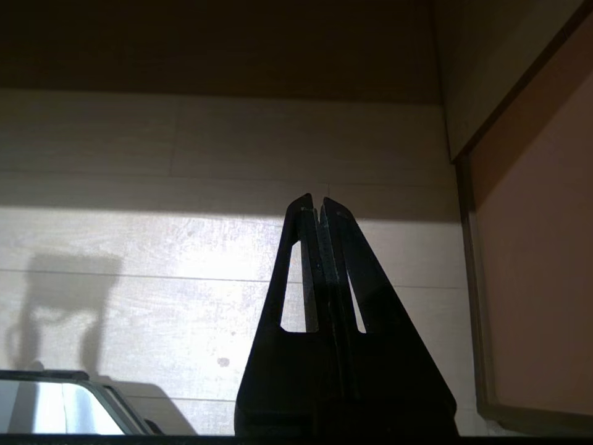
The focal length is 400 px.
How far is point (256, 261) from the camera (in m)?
0.715
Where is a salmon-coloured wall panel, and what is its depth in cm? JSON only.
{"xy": [576, 260], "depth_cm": 46.2}
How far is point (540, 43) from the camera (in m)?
0.516
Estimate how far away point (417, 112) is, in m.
0.830
